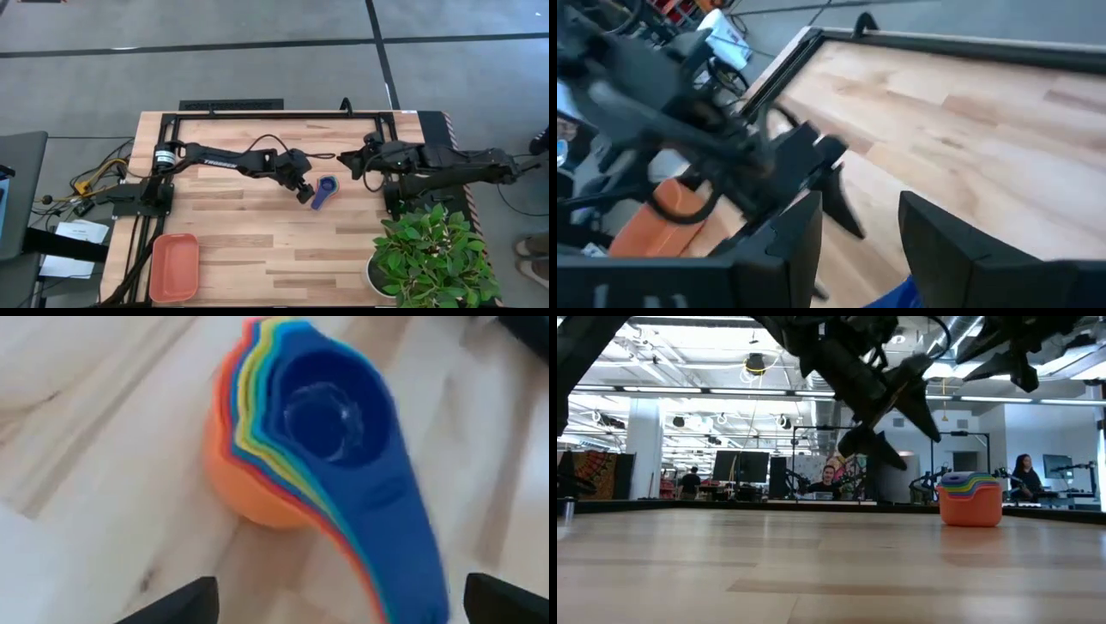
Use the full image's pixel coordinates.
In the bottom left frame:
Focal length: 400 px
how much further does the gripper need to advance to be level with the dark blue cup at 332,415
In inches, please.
3.0 inches

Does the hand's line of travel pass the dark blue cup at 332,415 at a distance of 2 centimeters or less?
Nope

